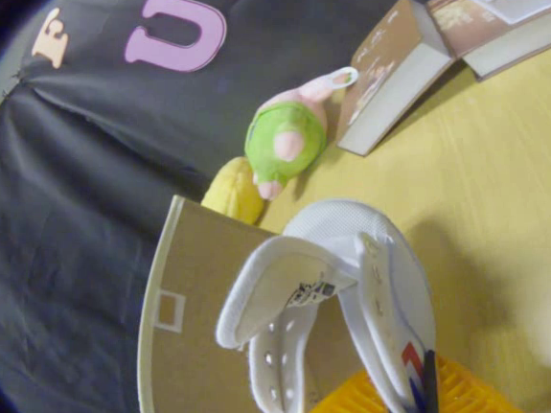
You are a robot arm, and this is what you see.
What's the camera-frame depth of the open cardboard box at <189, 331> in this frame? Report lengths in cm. 26.9 cm
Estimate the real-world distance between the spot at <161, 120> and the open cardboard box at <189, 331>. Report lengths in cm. 88.3 cm
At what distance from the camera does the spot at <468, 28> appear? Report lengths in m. 0.221 m
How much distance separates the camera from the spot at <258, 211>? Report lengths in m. 0.609 m
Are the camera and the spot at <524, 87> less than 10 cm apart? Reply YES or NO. NO
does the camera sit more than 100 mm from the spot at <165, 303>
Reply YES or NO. YES
